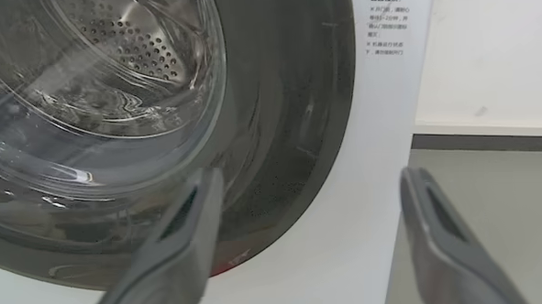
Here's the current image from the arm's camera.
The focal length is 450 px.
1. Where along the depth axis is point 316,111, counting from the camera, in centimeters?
About 33.4 centimeters.
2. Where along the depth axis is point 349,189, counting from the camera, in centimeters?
About 42.8 centimeters.
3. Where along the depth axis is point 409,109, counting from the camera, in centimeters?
About 37.2 centimeters.
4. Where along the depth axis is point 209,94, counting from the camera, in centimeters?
About 39.6 centimeters.
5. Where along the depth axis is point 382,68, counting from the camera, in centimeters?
About 35.6 centimeters.
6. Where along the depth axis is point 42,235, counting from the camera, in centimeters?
About 47.0 centimeters.
